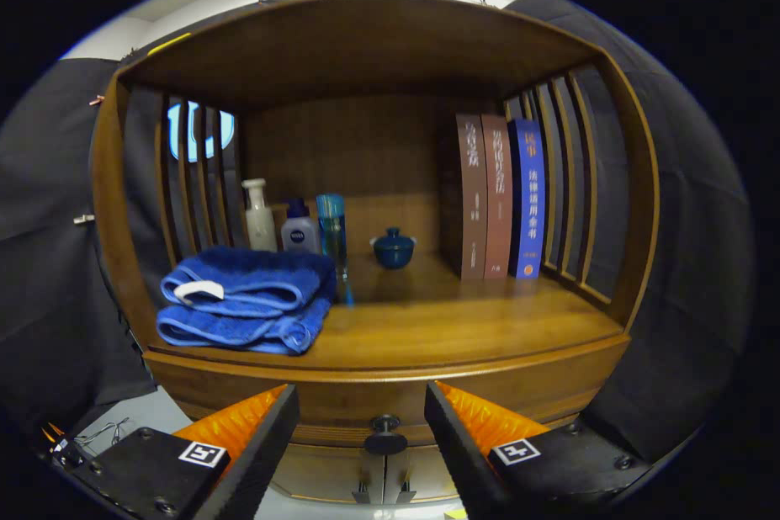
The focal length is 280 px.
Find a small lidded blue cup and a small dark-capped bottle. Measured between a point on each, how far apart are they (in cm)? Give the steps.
Small lidded blue cup: at (394, 248), depth ≈ 41.5 cm
Small dark-capped bottle: at (299, 227), depth ≈ 42.4 cm
Difference in the image plane ≈ 15.3 cm
Depth difference = 42.4 − 41.5 = 0.9 cm
Distance = √(difference in the image plane² + depth difference²) = √(15.3² + 0.9²) = 15.3 cm
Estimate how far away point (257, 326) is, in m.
0.237
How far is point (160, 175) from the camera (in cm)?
25.4
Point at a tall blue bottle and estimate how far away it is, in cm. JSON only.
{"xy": [332, 244], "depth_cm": 40.5}
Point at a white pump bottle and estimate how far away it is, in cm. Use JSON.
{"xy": [258, 214], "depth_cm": 39.8}
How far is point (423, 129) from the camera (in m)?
0.444
